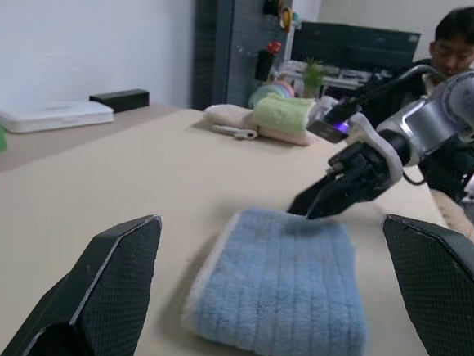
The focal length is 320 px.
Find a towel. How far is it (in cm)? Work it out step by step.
Location: (273, 294)
Edge pixels: (200, 271), (360, 299)
Size in the image = sqrt((360 - 200)**2 + (299 - 271)**2) = 162 px
Physical size ~ 12.0 cm
Distance from the camera = focal length * physical size / size in the image = 320 * 12.0 / 162 = 23.7 cm
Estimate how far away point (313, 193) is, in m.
0.370
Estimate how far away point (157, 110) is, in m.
0.833
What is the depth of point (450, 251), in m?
0.070
